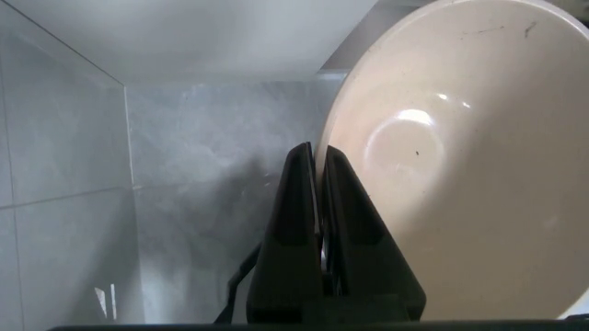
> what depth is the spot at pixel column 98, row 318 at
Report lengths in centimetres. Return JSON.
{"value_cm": 51.9}
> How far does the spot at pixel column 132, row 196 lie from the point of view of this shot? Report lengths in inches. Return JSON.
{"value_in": 27.8}
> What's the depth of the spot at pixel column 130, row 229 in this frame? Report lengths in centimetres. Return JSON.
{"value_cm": 68.2}
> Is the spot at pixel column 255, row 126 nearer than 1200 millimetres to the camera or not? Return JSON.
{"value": true}
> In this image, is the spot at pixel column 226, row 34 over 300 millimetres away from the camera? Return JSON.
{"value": true}
